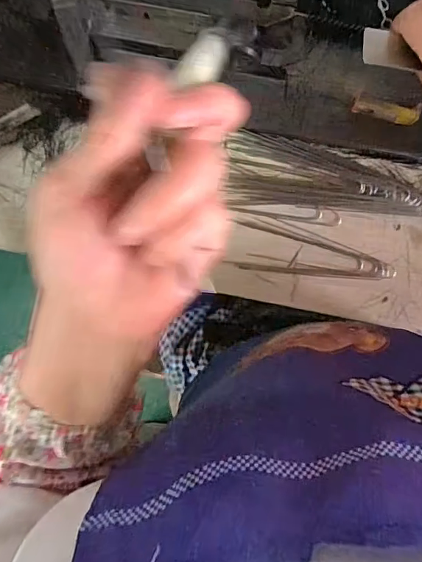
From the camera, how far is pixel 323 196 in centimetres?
40.1

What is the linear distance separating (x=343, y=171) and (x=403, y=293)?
0.131 meters

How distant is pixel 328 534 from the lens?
7.16 inches

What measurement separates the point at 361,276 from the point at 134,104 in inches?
12.20

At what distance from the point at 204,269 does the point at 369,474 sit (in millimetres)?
115

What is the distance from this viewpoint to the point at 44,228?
0.183 meters

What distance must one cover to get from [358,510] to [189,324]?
33.3cm

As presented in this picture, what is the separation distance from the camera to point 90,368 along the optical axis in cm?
23.3

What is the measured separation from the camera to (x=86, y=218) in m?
0.180

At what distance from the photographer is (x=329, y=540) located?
180 mm

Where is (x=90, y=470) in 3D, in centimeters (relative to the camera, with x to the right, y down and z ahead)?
(-7.0, 10.9, 29.8)

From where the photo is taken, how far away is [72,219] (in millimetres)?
180

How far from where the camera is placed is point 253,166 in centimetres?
39.6

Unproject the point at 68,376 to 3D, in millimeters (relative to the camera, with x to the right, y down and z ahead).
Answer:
(-69, 44, 240)

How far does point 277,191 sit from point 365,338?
6.37 inches

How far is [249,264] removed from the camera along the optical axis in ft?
1.361

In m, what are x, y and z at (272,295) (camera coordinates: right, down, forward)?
(0.062, 0.008, 0.422)
